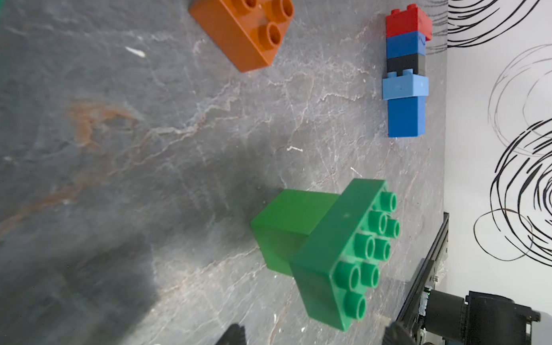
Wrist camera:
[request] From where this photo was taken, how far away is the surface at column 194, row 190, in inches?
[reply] 4.6
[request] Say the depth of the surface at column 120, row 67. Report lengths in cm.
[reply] 9.7
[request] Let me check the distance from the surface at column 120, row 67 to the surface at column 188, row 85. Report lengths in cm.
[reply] 2.4
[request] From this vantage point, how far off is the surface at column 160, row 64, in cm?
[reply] 10.6
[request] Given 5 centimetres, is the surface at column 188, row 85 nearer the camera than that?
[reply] No.
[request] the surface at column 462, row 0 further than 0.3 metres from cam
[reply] Yes.
